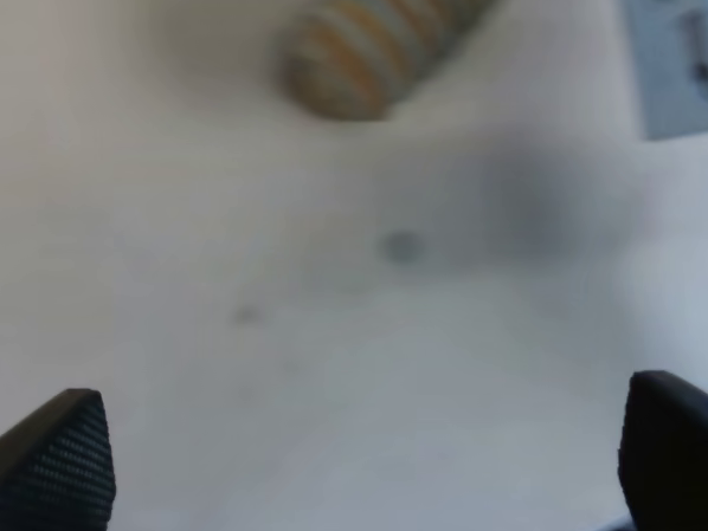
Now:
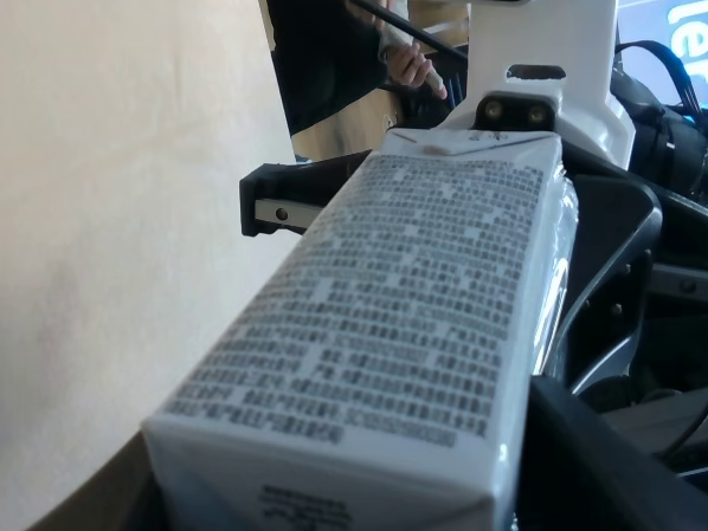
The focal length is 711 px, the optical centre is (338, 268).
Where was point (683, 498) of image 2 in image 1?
on the gripper
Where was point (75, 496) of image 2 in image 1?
on the gripper
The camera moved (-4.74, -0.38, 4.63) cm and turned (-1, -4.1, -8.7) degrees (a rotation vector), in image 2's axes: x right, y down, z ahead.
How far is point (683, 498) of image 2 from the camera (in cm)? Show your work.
Match in image 1: it moves with the camera, so can't triangulate
Depth ≈ 8.9 cm
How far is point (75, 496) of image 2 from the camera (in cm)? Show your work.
Match in image 1: it moves with the camera, so can't triangulate
Depth ≈ 10.1 cm
